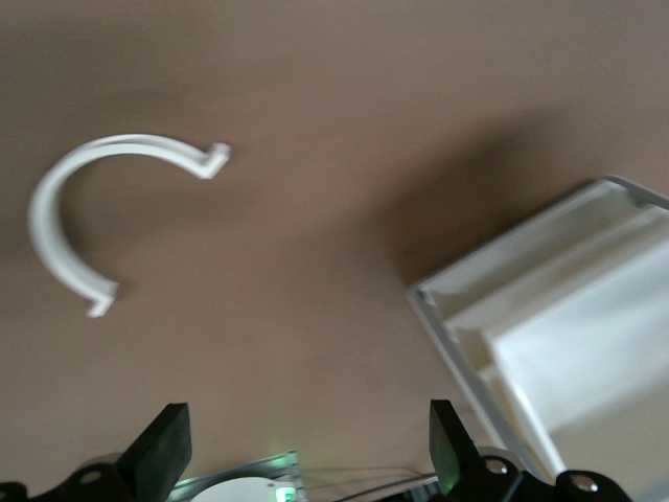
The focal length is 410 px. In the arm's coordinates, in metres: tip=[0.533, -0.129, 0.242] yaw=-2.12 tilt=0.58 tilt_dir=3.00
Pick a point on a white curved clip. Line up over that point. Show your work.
White curved clip: at (59, 256)
Spot straight below the gripper: (254, 170)
Gap right in the picture ≈ -0.171 m
Gap up in the picture ≈ -0.046 m
Picture right, in the arm's axes = (cos(yaw), sin(yaw)) = (cos(-2.12), sin(-2.12)) = (-0.522, -0.853)
Picture up, in the arm's axes = (-sin(yaw), cos(yaw)) = (0.853, -0.522)
Move = gap right × picture right + gap up × picture up = -0.171 × (-0.522, -0.853) + (-0.046) × (0.853, -0.522) = (0.050, 0.170) m
New position = tip + move = (0.533, -0.129) + (0.050, 0.170) = (0.583, 0.041) m
Distance to move = √(0.050² + 0.170²) = 0.177 m
Lined up already (within 0.02 m)? 0.177 ≥ 0.02, so no
